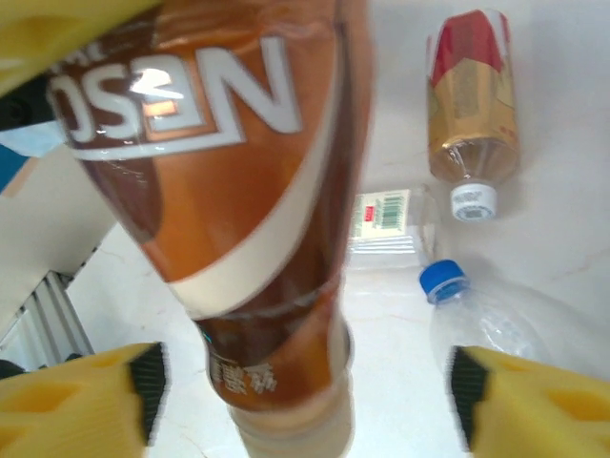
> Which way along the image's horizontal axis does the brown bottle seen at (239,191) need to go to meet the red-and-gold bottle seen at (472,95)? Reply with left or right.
Right
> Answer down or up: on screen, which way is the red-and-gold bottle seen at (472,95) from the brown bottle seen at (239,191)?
Up
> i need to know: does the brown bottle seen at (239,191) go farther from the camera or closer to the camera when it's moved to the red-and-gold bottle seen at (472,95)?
Farther
